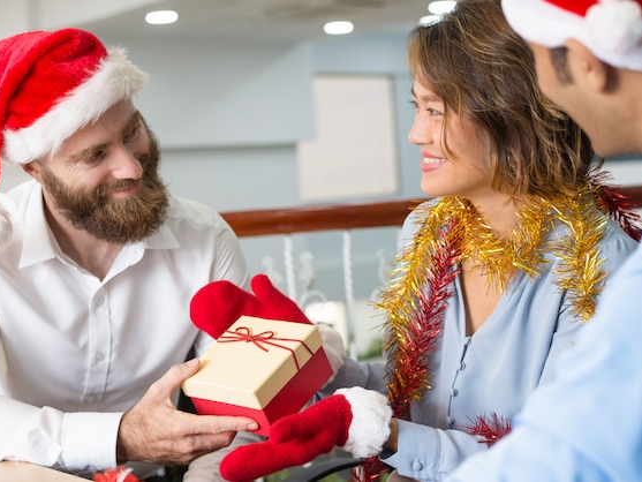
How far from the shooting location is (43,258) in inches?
60.9

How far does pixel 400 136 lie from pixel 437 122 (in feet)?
28.9

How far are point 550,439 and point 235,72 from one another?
24.2ft

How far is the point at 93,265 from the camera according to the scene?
163cm

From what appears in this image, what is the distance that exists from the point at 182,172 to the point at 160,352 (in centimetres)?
611

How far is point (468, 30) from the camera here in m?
1.31

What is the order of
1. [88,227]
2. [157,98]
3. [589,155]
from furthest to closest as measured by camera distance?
1. [157,98]
2. [88,227]
3. [589,155]

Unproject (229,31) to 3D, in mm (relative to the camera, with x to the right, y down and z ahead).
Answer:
(-805, -1850, 7115)

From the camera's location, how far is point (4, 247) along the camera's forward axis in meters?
1.52

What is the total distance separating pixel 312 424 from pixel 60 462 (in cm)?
53

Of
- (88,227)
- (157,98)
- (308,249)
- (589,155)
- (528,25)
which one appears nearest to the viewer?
(528,25)

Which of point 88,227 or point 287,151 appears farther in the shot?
point 287,151

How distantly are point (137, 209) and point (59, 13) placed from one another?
199 inches

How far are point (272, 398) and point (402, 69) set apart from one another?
9127 millimetres

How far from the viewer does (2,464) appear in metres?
1.23

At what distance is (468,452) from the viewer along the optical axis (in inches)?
47.3

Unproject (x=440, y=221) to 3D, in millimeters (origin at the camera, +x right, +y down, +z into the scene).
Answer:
(217, -34, 1455)

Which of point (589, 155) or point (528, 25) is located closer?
point (528, 25)

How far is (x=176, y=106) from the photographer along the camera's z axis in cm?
725

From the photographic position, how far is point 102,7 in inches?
229

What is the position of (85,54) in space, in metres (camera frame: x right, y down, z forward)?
(-0.45, -0.36, 1.54)

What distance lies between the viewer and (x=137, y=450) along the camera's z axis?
4.29 feet

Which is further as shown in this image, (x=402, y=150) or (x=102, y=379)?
(x=402, y=150)
